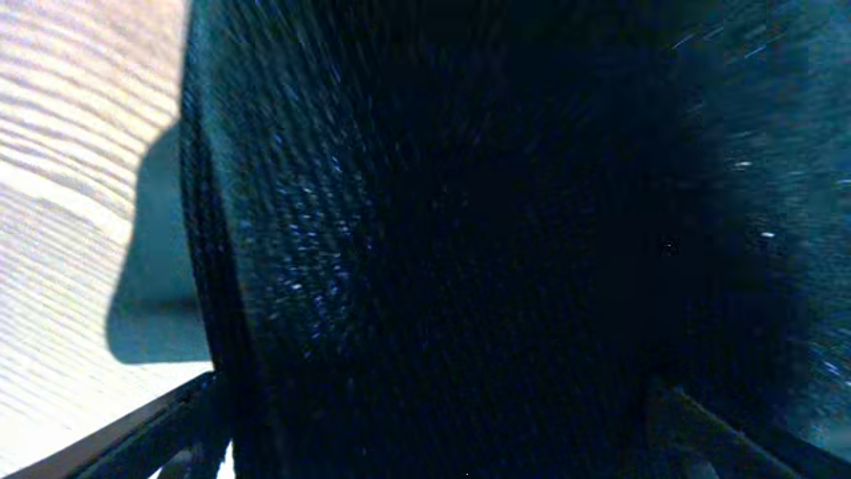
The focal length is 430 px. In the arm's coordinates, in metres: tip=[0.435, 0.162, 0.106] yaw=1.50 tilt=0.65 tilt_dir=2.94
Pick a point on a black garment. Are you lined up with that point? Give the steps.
Black garment: pixel (515, 188)
Where the gripper would land if lowered straight down: (422, 390)
Error right in the image ≈ 0.020 m
Error up in the image ≈ 0.046 m
Image right, in the arm's axes = (cos(yaw), sin(yaw)) = (cos(1.50), sin(1.50)) = (0.071, 0.997)
Image up, in the arm's axes = (-sin(yaw), cos(yaw)) = (-0.997, 0.071)
Move = error right * image right + error up * image up = 0.020 * (0.071, 0.997) + 0.046 * (-0.997, 0.071) = (-0.044, 0.023) m
Goal = tip + move = (0.435, 0.162) + (-0.044, 0.023) = (0.391, 0.185) m
Length of the move = sqrt((-0.044)^2 + 0.023^2) = 0.050 m
Lined up (within 0.02 m)? 0.050 >= 0.02, so no
